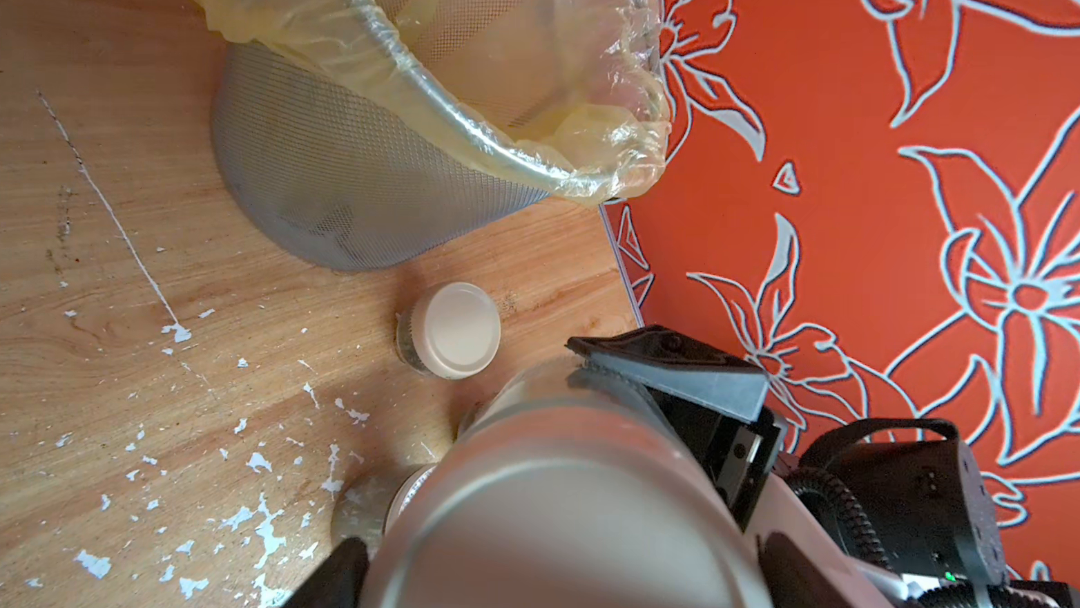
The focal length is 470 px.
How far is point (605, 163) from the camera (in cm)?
28.1
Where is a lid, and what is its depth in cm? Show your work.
Location: (454, 320)
Opposite edges: (440, 287), (473, 374)
Apparent size = sqrt((473 - 440)^2 + (374 - 287)^2) = 93 px
Physical size: about 7.9 cm
Distance = focal length * physical size / apparent size = 470 * 7.9 / 93 = 39.9 cm
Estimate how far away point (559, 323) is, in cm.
62.7
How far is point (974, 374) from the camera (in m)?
0.56
